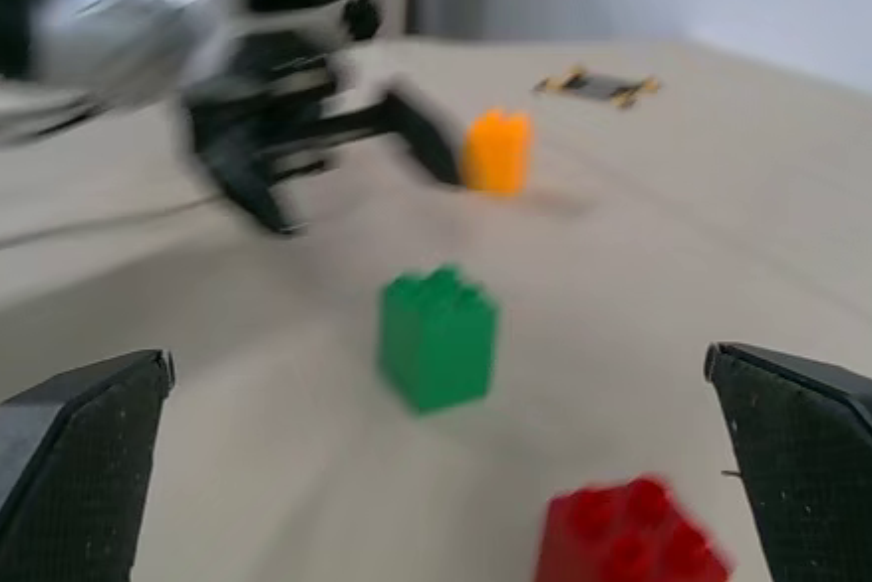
Find the true width of the green cube at (x=439, y=322).
[1] 2.4 cm
[2] 7.2 cm
[3] 4.1 cm
[3] 4.1 cm
Compare the depth of the orange-yellow cube at (x=501, y=142) and the green cube at (x=439, y=322); which is closer to the camera?
[1] the green cube
[2] the orange-yellow cube
[1] the green cube
Length of the straight line joining the orange-yellow cube at (x=501, y=142) and the green cube at (x=439, y=322)?
[1] 12.4 cm
[2] 7.4 cm
[3] 20.7 cm
[3] 20.7 cm
